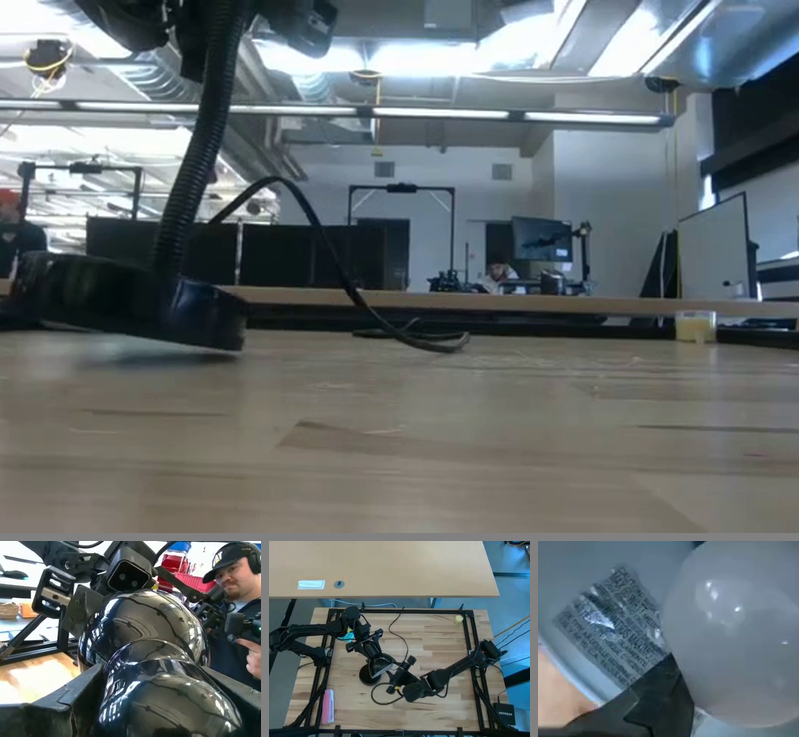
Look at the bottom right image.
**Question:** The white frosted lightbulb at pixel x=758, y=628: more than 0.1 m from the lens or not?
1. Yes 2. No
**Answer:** 2

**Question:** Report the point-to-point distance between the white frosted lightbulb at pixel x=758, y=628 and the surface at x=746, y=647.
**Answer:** 0.005 m

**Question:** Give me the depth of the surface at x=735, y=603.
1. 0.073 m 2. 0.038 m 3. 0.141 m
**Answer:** 1

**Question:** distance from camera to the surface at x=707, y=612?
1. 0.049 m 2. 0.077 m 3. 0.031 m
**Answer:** 2

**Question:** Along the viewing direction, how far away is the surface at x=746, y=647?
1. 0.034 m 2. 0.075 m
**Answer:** 2

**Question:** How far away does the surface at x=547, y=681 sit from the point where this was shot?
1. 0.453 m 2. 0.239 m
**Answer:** 1

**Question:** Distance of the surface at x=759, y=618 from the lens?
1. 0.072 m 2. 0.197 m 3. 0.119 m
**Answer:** 1

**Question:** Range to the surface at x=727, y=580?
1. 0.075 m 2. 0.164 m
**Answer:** 1

